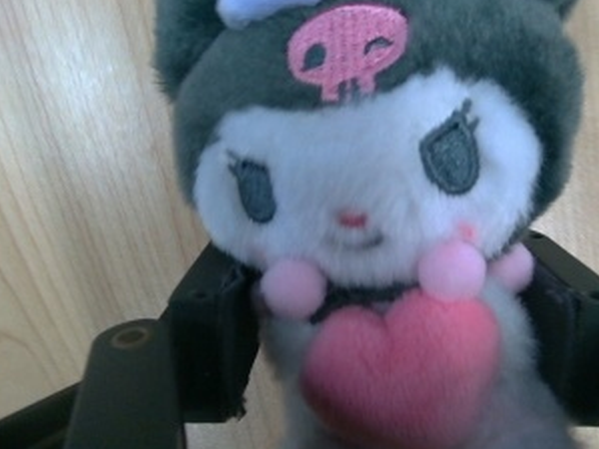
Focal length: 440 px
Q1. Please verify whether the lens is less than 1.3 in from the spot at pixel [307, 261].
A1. No.

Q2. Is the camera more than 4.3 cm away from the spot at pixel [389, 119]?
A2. Yes.

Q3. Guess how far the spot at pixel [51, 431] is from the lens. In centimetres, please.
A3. 6.5 cm.

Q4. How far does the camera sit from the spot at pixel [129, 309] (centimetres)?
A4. 12.4 cm.

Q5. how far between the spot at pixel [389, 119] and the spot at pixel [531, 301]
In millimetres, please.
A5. 44 mm.

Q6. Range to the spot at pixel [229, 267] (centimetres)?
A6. 8.2 cm.

